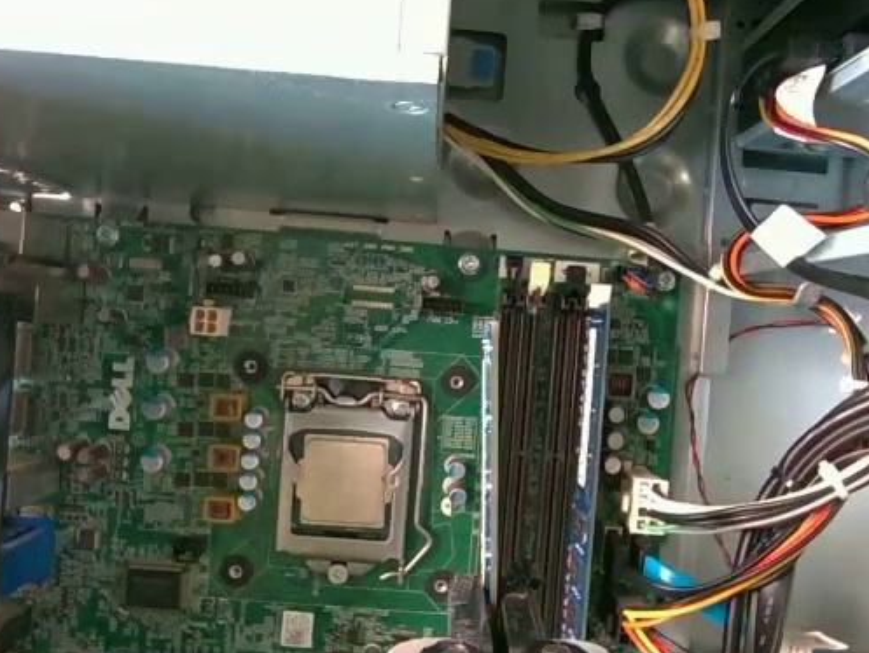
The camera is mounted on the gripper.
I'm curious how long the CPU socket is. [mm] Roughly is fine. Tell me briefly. 72 mm or so.
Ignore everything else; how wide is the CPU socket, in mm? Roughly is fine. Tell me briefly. Maybe 48 mm.
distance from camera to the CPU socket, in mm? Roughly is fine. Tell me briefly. That's 250 mm.
